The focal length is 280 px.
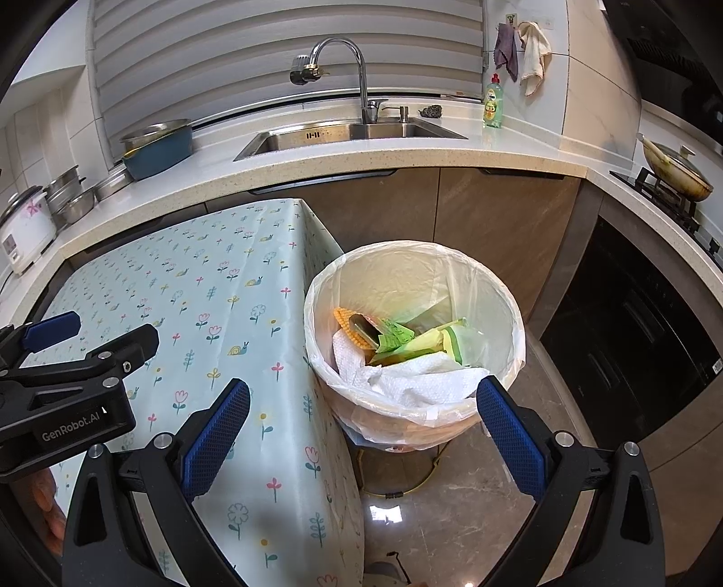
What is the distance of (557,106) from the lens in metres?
0.564

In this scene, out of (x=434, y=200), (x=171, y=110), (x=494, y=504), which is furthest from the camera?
(x=171, y=110)

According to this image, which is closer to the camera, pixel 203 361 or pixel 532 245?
pixel 203 361

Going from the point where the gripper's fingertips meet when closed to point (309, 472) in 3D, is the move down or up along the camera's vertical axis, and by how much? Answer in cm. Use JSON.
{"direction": "down", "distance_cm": 8.0}

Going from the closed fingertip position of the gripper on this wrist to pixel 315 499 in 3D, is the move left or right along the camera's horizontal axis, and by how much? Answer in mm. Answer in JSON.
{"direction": "left", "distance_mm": 33}

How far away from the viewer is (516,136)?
27.92 inches

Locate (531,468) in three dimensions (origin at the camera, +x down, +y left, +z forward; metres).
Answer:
(0.049, -0.050, 0.061)

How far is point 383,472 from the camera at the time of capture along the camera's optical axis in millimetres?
767

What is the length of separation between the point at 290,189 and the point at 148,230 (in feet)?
1.120

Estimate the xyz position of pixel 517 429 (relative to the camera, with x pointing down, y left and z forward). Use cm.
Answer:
(4.0, -4.9, 7.4)

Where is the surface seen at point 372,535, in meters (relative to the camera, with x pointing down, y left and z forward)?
(0.688, -0.026, 0.623)

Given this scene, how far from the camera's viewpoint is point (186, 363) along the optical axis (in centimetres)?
23.0

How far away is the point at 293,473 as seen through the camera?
163 millimetres

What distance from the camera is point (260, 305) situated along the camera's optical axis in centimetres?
28.1

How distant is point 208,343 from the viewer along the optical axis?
24.7 centimetres

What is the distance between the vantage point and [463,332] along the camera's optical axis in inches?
13.65

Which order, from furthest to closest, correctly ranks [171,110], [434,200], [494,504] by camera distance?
[171,110], [494,504], [434,200]

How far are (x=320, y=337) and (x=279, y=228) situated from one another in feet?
0.646

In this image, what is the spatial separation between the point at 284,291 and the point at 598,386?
0.997 meters

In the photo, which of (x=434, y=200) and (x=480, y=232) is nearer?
(x=434, y=200)

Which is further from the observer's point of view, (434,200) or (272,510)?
(434,200)

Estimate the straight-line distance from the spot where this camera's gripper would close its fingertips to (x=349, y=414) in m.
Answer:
0.167

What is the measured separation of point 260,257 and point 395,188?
34.9 cm

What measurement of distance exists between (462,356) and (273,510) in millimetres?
275

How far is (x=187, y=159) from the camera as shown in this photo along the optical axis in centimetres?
70.9

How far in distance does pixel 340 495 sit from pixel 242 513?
0.331 feet

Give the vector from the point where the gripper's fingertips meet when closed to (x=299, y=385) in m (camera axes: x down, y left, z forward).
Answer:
(0.030, 0.053, 0.088)
